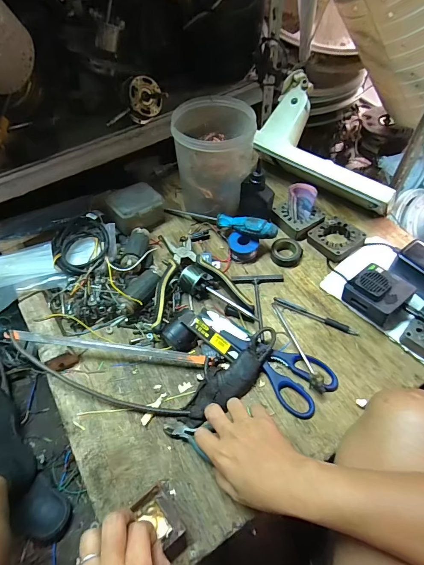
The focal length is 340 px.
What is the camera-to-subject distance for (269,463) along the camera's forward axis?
0.35 m

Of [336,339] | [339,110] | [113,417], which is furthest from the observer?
[339,110]

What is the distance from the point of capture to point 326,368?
481 mm

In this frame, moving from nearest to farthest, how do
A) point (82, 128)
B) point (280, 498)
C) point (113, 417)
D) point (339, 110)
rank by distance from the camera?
point (280, 498)
point (113, 417)
point (82, 128)
point (339, 110)

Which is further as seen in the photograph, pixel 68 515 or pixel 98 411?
pixel 68 515

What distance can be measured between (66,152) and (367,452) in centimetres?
70.2

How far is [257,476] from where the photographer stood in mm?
349

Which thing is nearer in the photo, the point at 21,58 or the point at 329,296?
the point at 21,58

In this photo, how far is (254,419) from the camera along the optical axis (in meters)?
0.39

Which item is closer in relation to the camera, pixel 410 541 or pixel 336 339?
pixel 410 541

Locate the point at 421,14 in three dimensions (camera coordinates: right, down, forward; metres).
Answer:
(0.335, -0.428, 0.535)

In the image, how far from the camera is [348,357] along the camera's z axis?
1.624 feet

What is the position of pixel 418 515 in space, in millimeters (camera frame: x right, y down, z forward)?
(172, 193, 278)

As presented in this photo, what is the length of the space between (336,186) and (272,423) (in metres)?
0.45

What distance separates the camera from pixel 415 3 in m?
0.52

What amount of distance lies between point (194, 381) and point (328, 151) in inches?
31.06

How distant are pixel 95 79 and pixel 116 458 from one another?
698 mm

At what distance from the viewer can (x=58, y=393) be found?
0.48 meters

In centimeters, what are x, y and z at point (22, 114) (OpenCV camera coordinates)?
(-36.6, -32.4, 64.5)

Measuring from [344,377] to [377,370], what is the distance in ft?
0.16

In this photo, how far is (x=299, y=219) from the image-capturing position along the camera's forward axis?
0.62 metres

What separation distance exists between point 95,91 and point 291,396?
69.9 centimetres

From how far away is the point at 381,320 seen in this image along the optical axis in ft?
1.60
